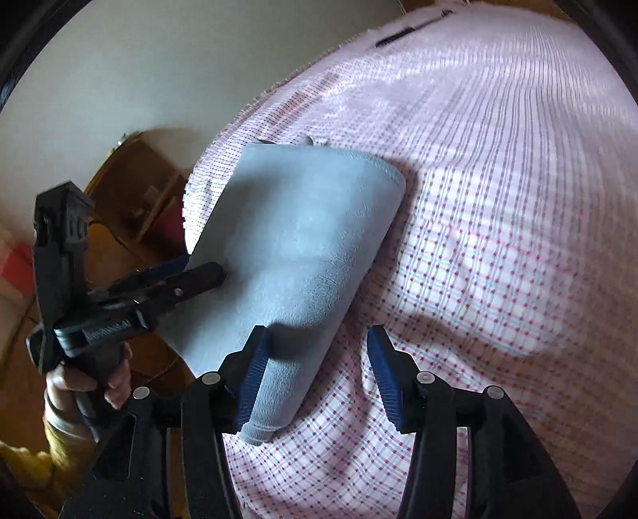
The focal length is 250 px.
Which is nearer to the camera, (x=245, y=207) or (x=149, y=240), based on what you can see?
(x=245, y=207)

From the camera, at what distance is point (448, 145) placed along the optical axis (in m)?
0.130

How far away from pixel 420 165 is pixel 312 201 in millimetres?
74

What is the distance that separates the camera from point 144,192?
3.074ft

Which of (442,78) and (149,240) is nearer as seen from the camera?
(442,78)

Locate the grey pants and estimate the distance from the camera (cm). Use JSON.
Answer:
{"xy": [295, 256], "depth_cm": 13.4}

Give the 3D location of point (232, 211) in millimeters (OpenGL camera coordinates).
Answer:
(-66, 42, -175)

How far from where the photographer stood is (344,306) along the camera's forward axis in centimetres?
12.6

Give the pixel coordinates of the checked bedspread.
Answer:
[499,240]

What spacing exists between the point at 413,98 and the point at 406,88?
0.111 feet

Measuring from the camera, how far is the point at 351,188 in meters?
0.128

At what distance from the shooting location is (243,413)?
71 mm

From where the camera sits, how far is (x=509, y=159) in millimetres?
99

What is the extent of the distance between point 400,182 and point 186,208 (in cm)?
39.9

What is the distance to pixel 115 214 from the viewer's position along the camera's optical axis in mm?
827

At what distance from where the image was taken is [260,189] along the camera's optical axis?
6.51 inches

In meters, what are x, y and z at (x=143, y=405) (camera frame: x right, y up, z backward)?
(-0.059, -0.047, -0.056)

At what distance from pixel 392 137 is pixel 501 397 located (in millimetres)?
180

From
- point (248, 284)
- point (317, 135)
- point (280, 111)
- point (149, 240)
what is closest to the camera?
point (248, 284)
